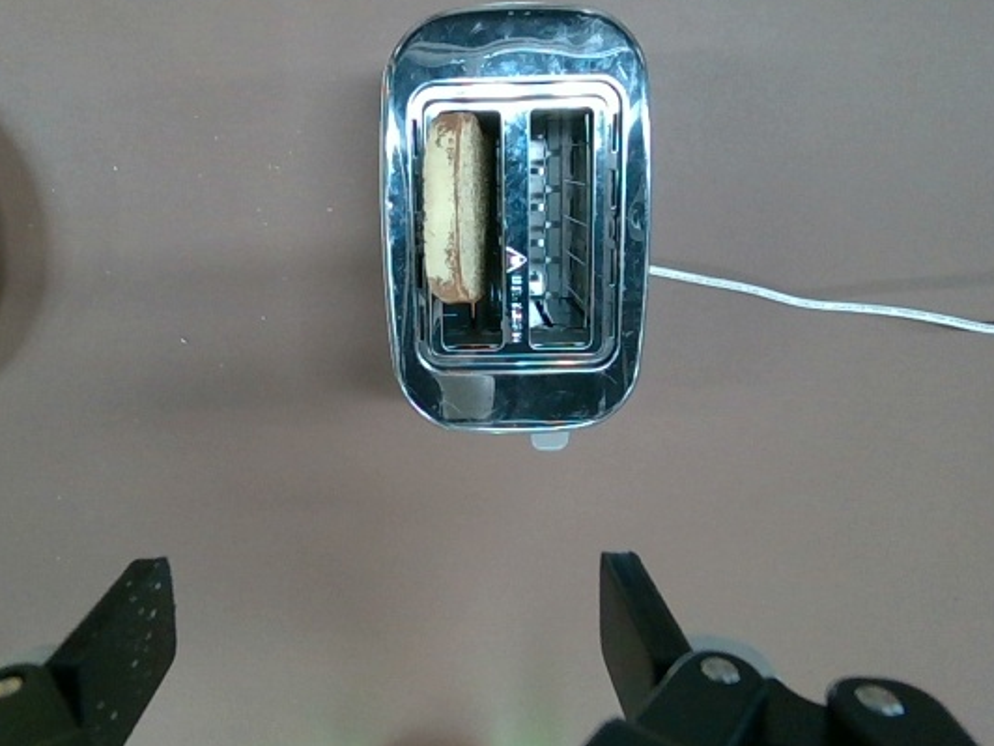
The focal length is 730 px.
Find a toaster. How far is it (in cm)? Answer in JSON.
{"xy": [516, 137], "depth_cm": 40.9}
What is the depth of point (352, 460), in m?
0.640
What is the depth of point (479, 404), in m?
0.438
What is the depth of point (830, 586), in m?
0.645
